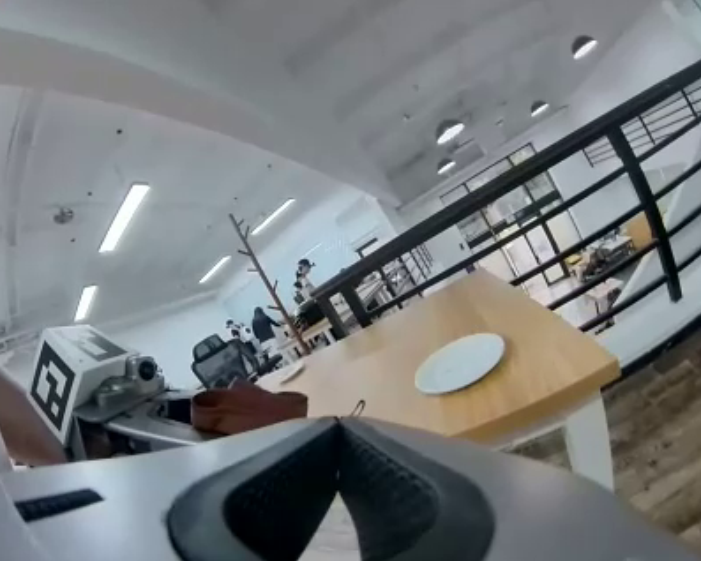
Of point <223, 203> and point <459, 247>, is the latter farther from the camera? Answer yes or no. yes
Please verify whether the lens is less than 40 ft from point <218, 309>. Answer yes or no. yes
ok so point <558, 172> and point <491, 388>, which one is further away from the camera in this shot point <558, 172>
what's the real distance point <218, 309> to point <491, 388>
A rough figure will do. about 22 ft
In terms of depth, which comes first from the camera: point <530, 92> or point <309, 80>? point <309, 80>
